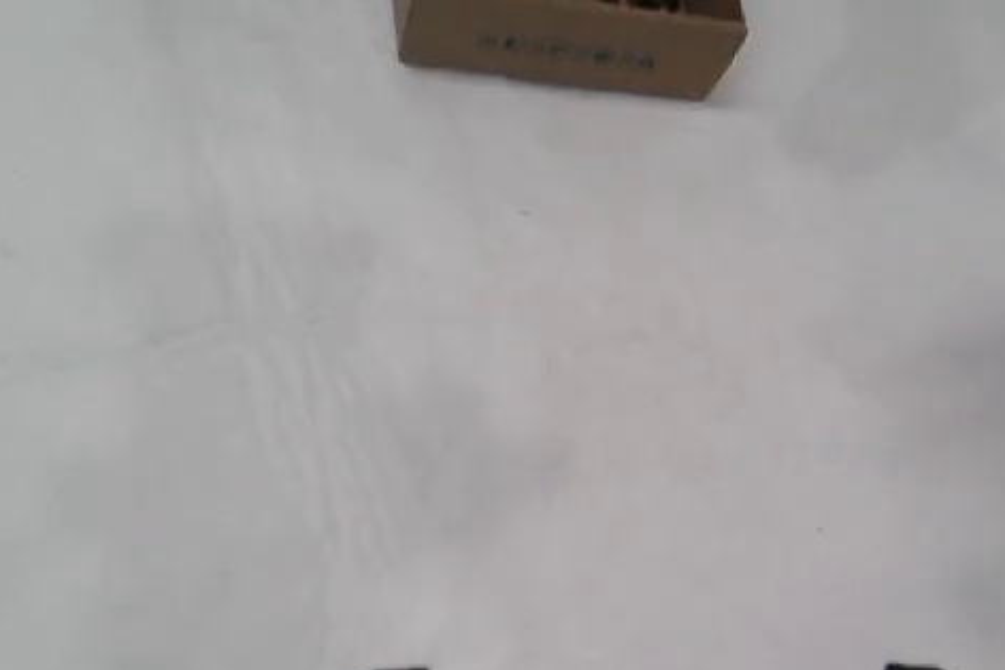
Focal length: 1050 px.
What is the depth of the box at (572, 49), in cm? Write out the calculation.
Real size ≈ 14.7 cm
Edge pixels: (399, 49), (737, 49)
Size in pixels = 737 - 399 = 338 px
Depth = focal length × real size / size in pixels = 1050 × 14.7 / 338 = 45.7 cm
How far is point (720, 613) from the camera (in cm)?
43.8
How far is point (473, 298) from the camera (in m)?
0.439
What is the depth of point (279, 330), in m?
0.407
